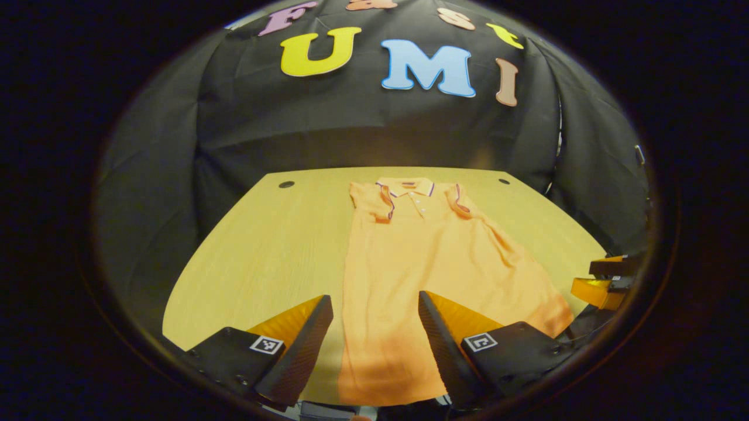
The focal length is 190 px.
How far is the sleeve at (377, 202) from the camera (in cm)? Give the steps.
Real size ~ 10.9 cm
Edge pixels: (353, 200), (394, 204)
Apparent size = sqrt((394 - 353)**2 + (204 - 200)**2) = 41 px
Depth = focal length * real size / apparent size = 190 * 10.9 / 41 = 50.5 cm
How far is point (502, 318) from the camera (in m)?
0.191
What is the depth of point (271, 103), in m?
0.547
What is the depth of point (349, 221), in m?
0.424
